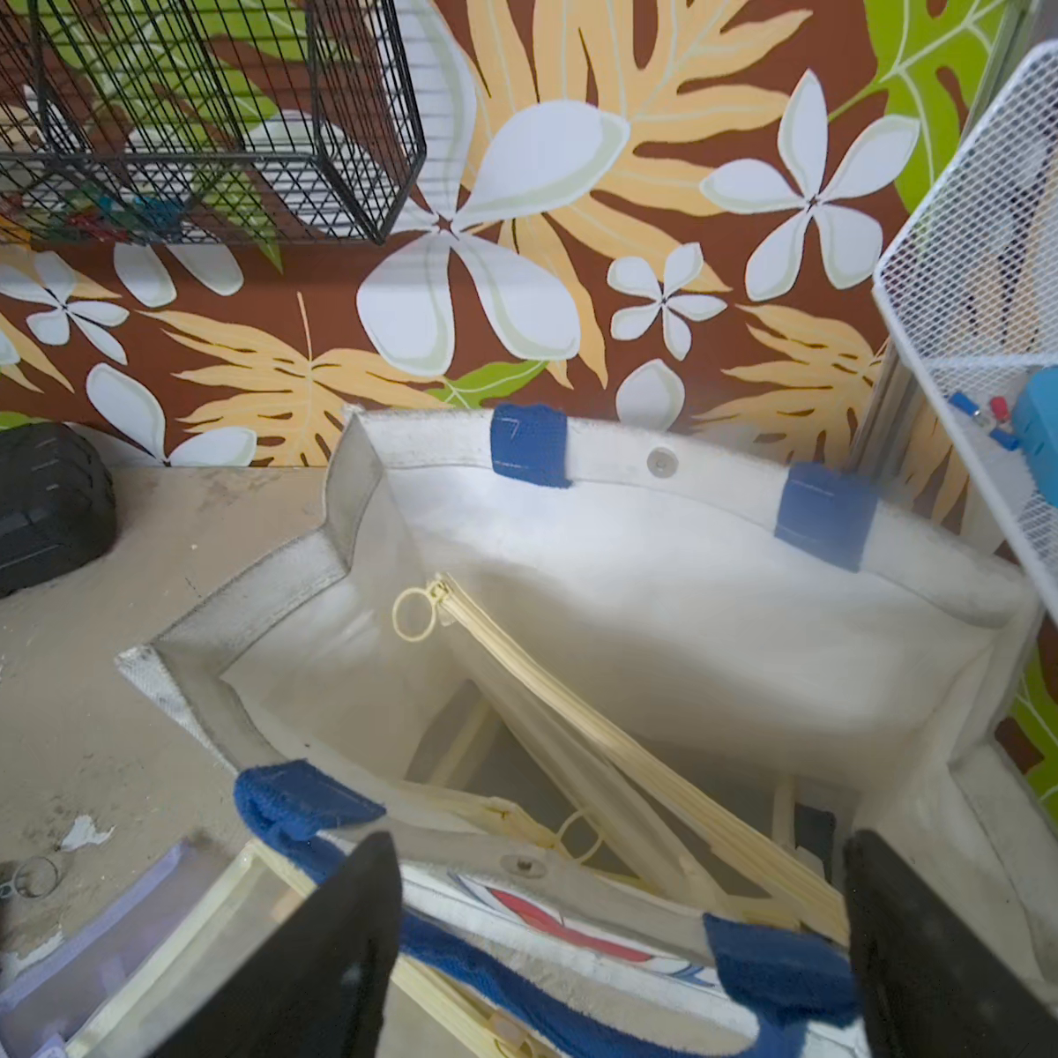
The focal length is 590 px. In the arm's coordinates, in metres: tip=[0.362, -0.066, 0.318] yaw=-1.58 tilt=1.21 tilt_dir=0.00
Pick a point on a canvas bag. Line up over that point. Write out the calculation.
Canvas bag: pixel (766, 619)
Going straight down, the gripper lands at: (626, 957)
Gap right in the image ≈ 0.068 m
Gap up in the image ≈ 0.143 m
Image right, in the arm's axes = (cos(yaw), sin(yaw)) = (cos(-1.58), sin(-1.58)) = (-0.009, -1.000)
Image up, in the arm's axes = (-sin(yaw), cos(yaw)) = (1.000, -0.009)
Move = gap right × image right + gap up × image up = 0.068 × (-0.009, -1.000) + 0.143 × (1.000, -0.009) = (0.142, -0.069) m
Goal = tip + move = (0.362, -0.066) + (0.142, -0.069) = (0.504, -0.135) m
Distance to move = √(0.142² + (-0.069)²) = 0.158 m
Lined up to begin with (within 0.02 m)? 0.158 ≥ 0.02, so no
